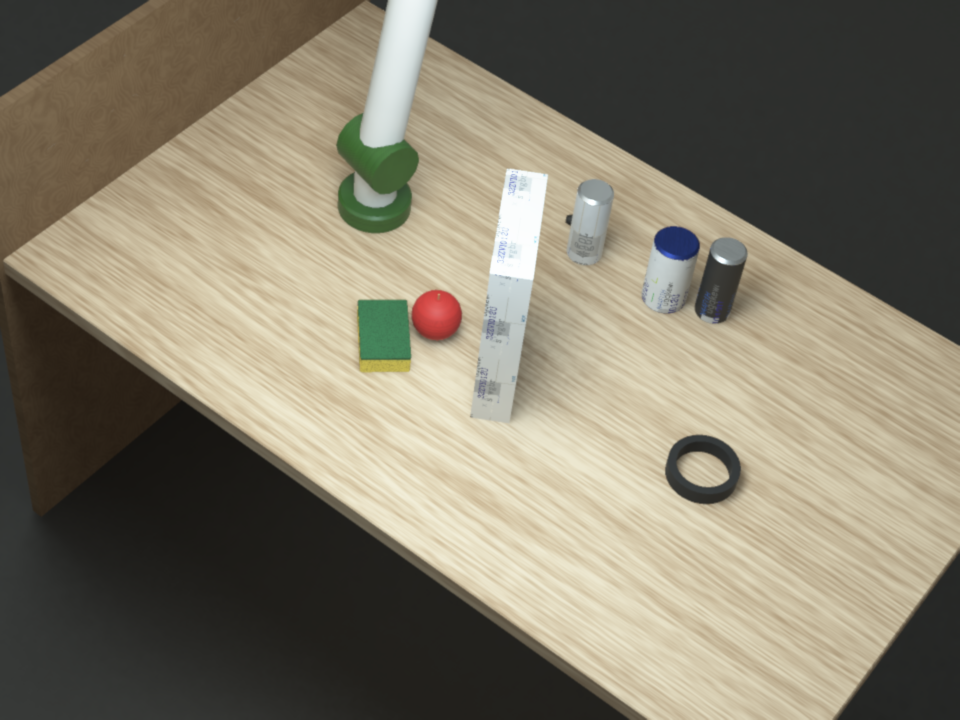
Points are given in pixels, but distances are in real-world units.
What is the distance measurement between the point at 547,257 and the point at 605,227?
0.107 meters

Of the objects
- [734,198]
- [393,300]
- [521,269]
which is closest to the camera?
[521,269]

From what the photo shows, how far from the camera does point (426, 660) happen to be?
2.920m

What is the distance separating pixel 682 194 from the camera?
9.074ft

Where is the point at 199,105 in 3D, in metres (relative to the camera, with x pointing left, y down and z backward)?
(0.432, -0.392, -2.756)

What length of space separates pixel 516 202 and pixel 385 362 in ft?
1.036

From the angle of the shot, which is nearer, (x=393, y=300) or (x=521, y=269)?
(x=521, y=269)

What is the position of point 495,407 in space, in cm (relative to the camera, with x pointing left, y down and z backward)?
(-2.1, 6.4, -242.4)

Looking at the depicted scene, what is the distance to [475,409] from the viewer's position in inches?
95.77

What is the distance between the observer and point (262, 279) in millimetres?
2576

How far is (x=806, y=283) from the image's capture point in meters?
2.667

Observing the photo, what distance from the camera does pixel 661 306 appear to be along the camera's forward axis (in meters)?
2.588

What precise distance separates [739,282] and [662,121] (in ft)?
4.337

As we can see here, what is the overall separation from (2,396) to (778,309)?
4.628 ft

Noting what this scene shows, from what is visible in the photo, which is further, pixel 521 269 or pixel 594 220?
pixel 594 220

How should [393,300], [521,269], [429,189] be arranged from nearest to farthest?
1. [521,269]
2. [393,300]
3. [429,189]

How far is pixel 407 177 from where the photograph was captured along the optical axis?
2.606 meters

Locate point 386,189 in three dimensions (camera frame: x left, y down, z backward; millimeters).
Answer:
(135, -247, -2593)

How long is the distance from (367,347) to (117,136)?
0.511 metres

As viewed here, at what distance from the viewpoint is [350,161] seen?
2588mm

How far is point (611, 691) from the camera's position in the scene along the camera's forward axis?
86.42 inches

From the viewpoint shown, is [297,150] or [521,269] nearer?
[521,269]

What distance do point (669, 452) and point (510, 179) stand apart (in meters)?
0.426
